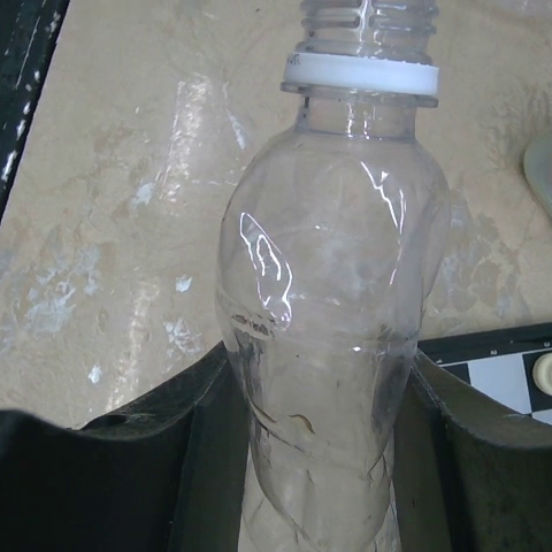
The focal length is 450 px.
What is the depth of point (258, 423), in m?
0.095
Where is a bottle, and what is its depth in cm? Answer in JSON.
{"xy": [335, 223], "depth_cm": 8.4}
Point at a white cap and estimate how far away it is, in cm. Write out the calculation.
Pixel: (307, 68)
Edge pixels: (286, 66), (437, 80)
Apparent size = √((437 − 286)² + (80 − 66)²) = 152 px
Actual size ≈ 2.8 cm
Depth = focal length × actual size ÷ apparent size = 450 × 2.8 ÷ 152 = 8.3 cm
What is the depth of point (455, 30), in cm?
31.8
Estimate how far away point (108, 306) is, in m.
0.259
